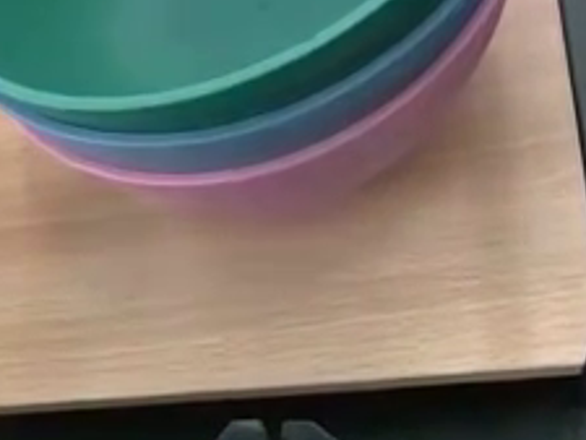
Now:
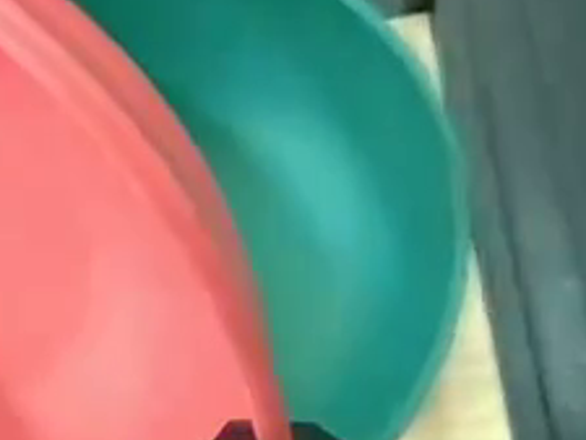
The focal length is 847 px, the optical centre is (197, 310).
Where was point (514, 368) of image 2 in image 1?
[581, 140]
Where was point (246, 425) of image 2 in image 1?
on the gripper
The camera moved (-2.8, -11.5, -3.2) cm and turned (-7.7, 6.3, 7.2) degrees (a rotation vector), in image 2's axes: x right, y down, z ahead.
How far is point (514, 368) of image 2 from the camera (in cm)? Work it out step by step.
In image 1: (581, 140)
Lens distortion: small
Without the rotation = (581, 140) rotated by (7.7, -6.3, -7.2) degrees = (456, -14)
Disparity in y = -14 - 368 = -382 px
Pixels from centre = -14 - 310 = -324 px
Depth = (focal length × move down - pixels from centre × move ahead) / disparity = (847 × (-11.5) - (-324) × (-3.2)) / (-382) = (-9740.5 - 1036.8) / (-382) = -10777.3 / (-382) = 28.2 cm
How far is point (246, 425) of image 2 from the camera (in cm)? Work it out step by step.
In image 1: it moves with the camera, so can't triangulate
Estimated depth ≈ 10.3 cm
